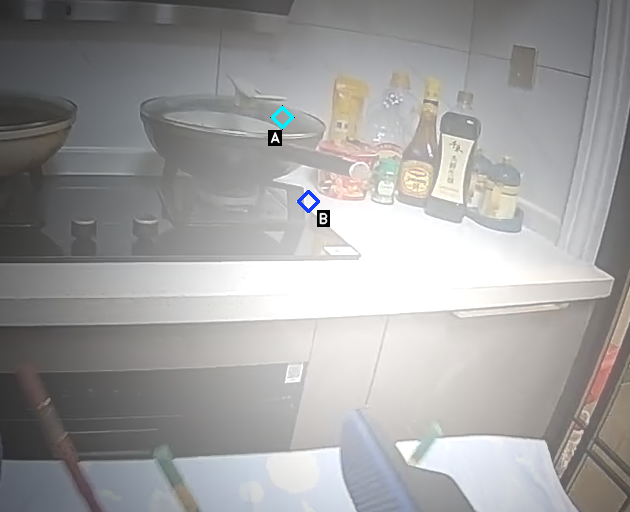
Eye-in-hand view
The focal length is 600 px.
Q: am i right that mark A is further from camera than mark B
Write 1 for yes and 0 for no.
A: 0
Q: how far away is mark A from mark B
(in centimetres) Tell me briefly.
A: The distance separating mark B and mark A is roughly 26.4 cm.
